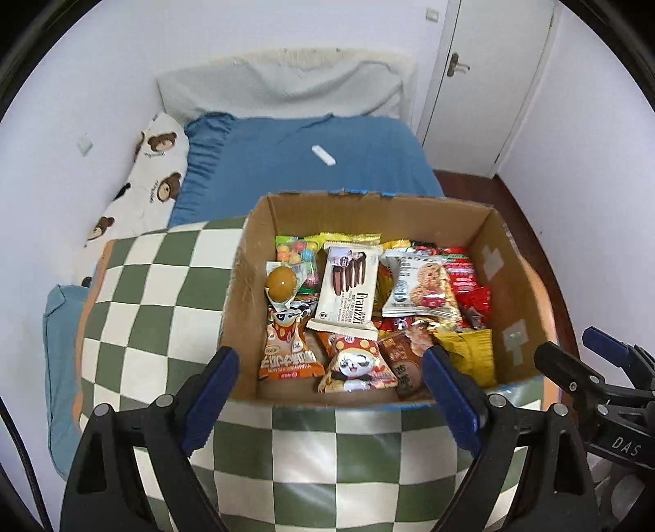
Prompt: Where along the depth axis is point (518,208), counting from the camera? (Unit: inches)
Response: It's about 63.1 inches away.

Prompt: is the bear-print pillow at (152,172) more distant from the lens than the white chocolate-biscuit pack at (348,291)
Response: yes

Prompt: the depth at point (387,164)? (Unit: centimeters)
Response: Around 104.8 centimeters.

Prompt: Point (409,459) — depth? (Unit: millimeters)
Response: Its depth is about 233 millimeters.

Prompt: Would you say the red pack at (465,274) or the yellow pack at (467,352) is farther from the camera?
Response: The more distant is the red pack.

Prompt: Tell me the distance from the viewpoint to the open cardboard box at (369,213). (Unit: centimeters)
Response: About 33.0 centimeters.

